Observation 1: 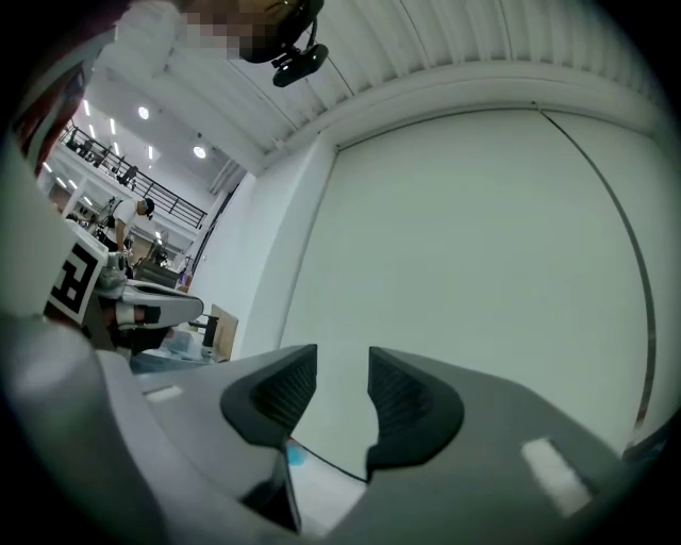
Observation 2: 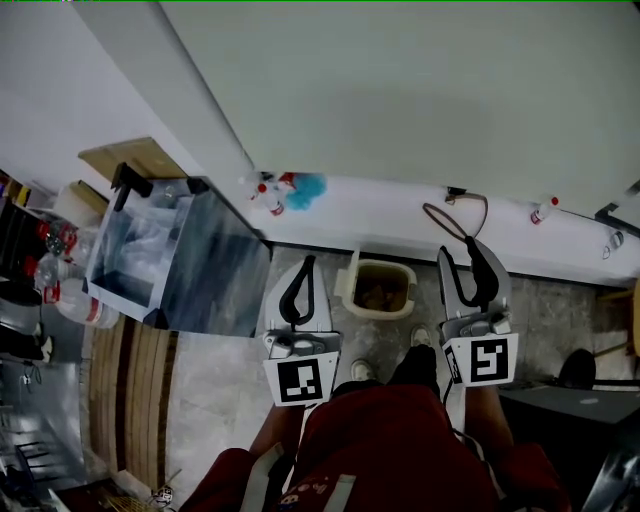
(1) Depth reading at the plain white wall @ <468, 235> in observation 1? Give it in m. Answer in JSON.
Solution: {"result_m": 0.496}
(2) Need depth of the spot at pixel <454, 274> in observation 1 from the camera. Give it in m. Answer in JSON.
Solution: {"result_m": 0.484}
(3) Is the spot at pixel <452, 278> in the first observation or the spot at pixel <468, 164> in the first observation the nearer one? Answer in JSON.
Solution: {"result": "spot at pixel <452, 278> in the first observation"}
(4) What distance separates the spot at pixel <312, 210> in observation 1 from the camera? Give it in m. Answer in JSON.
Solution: {"result_m": 1.044}
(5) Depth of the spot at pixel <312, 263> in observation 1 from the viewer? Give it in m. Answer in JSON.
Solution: {"result_m": 0.885}
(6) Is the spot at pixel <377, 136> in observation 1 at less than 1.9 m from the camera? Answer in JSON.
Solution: {"result": true}
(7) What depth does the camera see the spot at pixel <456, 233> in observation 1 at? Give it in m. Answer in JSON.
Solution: {"result_m": 0.523}
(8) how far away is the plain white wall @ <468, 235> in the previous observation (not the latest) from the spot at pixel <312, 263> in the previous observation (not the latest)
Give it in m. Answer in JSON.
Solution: {"result_m": 0.748}
